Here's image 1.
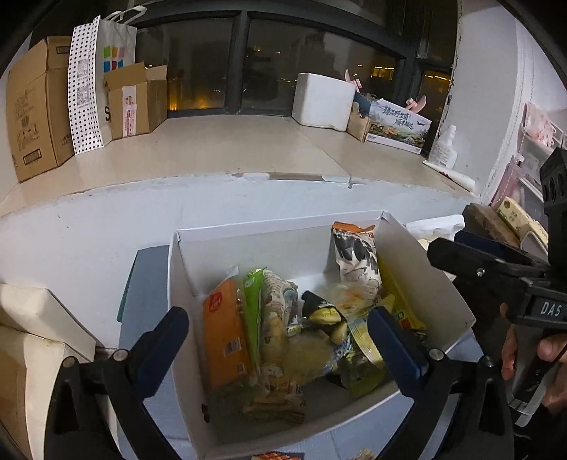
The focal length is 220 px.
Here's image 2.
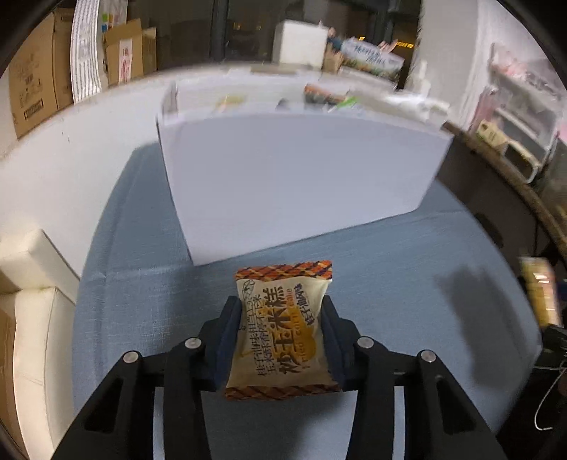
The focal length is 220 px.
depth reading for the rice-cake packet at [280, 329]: 10.3 cm
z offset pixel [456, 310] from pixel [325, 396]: 4.6 cm
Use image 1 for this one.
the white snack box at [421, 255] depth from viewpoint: 24.0 cm
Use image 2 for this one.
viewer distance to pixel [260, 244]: 18.3 cm
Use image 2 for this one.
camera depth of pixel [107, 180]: 35.0 cm
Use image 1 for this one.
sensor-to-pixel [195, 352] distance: 20.2 cm
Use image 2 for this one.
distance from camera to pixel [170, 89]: 17.7 cm
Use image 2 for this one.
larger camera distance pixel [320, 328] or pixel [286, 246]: pixel [286, 246]
